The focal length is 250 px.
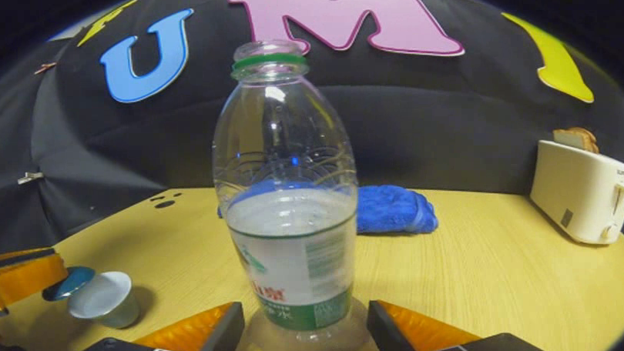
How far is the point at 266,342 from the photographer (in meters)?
0.141

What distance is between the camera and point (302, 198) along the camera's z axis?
10.6 centimetres

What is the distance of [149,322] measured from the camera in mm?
166

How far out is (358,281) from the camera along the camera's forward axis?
0.745 feet

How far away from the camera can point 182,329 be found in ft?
0.288

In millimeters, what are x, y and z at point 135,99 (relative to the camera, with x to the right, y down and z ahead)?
(-470, -282, 560)

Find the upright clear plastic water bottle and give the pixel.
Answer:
(287, 198)

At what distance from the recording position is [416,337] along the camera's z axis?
8.3 centimetres

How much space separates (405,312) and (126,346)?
5.49 inches

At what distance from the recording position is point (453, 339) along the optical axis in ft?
0.250

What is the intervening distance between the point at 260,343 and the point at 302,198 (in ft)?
0.443

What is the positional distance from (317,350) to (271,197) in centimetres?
12.4

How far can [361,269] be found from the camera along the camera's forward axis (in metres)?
0.248

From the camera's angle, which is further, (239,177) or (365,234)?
(365,234)

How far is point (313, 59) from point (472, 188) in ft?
1.474

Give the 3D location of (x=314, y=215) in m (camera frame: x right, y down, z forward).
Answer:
(0.001, 0.019, 0.107)

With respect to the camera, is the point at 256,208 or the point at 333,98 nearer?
the point at 256,208
